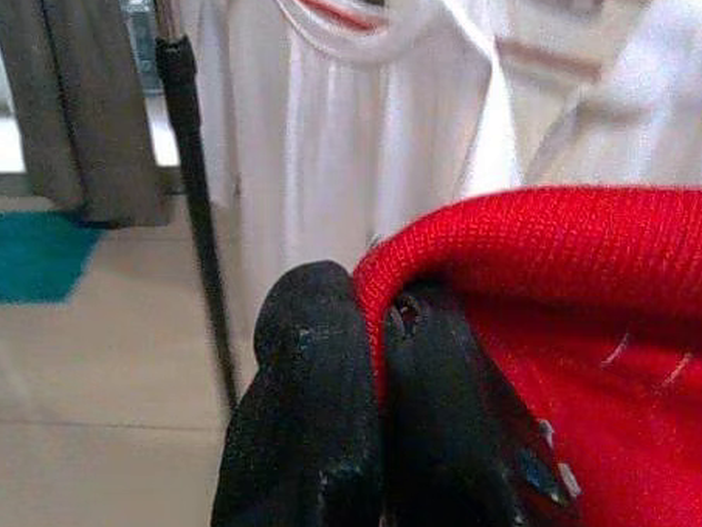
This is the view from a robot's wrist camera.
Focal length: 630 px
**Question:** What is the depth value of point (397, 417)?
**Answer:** 7.0 cm

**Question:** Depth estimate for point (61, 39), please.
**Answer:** 113.3 cm

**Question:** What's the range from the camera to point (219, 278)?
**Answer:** 64.3 cm

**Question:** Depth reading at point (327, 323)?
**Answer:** 7.1 cm

